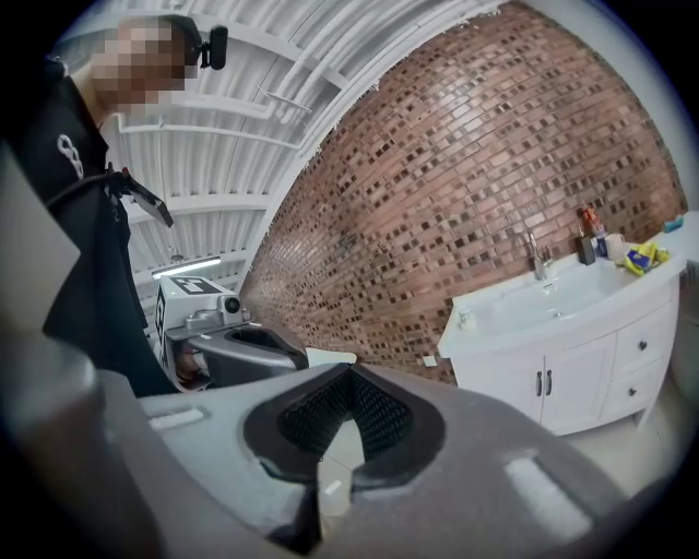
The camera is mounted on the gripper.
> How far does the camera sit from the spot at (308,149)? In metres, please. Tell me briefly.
From the lens, the spot at (308,149) is about 1.359 m away.
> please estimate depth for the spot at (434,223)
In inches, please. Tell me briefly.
The spot at (434,223) sits 35.2 in from the camera.
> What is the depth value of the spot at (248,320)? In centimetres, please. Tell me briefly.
Measured from the camera, the spot at (248,320) is 19.1 cm away.
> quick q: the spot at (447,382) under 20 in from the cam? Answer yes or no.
no
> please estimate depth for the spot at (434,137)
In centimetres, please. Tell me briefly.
The estimated depth of the spot at (434,137) from the camera is 73.7 cm.
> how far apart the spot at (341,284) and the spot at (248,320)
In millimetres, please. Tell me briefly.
Measured in 3D, the distance from the spot at (341,284) to the spot at (248,320) is 1314 mm.
